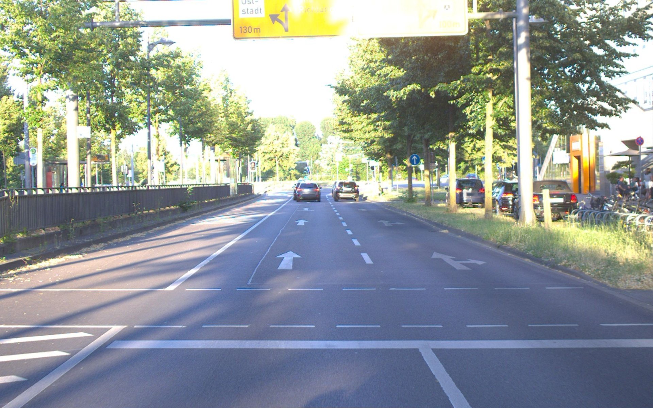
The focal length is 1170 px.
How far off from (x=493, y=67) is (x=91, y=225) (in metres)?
14.9

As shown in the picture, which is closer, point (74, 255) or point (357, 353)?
point (357, 353)

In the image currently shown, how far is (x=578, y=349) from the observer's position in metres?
10.4

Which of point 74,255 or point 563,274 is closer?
point 563,274

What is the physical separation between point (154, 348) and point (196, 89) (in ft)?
122

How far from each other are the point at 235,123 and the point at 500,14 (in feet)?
104

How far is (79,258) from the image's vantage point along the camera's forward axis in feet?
71.5

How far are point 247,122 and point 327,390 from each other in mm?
68273

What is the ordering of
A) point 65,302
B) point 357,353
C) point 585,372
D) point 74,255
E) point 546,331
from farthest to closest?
point 74,255 → point 65,302 → point 546,331 → point 357,353 → point 585,372

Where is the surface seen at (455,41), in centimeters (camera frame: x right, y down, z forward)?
(414, -496, 3663)

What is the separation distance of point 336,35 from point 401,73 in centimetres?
1313

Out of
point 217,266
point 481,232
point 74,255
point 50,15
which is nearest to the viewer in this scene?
point 217,266

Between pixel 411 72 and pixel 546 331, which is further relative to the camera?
pixel 411 72

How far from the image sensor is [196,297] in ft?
48.4

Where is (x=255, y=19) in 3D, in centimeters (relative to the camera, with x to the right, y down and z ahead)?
(-187, -486, 3153)

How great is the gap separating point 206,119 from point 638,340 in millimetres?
47836

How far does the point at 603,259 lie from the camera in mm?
18756

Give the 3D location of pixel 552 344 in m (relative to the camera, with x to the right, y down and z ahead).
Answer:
(2.11, 1.32, 10.75)

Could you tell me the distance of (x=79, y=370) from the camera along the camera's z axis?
923 centimetres

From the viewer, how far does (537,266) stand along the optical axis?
790 inches

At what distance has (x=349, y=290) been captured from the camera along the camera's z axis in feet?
51.6

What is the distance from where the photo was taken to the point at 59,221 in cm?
2526

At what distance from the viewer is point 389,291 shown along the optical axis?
51.4ft
